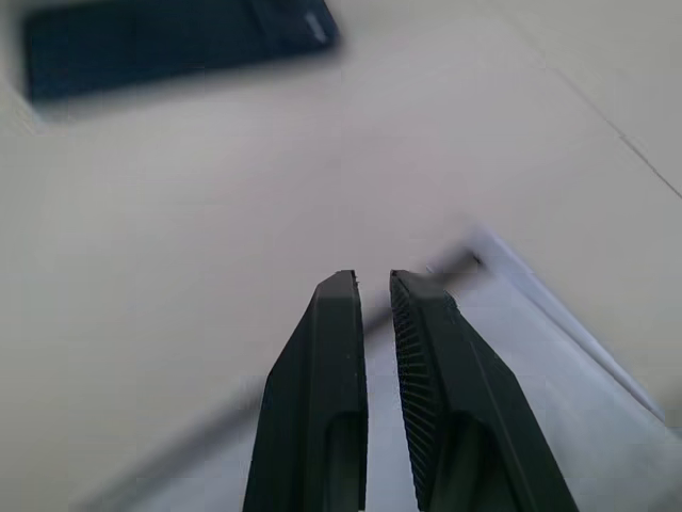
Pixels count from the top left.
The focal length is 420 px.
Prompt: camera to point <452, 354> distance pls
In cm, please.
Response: Approximately 6.6 cm

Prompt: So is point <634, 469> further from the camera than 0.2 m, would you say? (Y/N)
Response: N

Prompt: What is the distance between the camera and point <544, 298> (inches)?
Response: Approximately 6.9 in

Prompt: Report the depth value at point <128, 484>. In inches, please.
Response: Approximately 5.5 in

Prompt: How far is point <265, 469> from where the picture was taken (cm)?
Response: Approximately 5.6 cm

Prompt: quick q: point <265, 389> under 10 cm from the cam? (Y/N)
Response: Y

